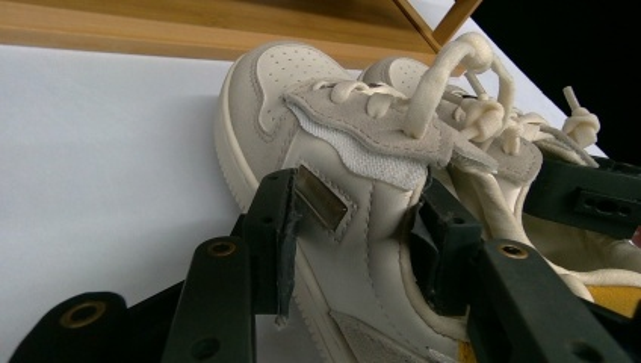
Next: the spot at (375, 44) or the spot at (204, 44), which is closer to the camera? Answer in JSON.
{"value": "spot at (204, 44)"}
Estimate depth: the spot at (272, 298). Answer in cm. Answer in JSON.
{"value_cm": 7.7}
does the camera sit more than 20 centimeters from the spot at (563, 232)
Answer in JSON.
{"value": false}
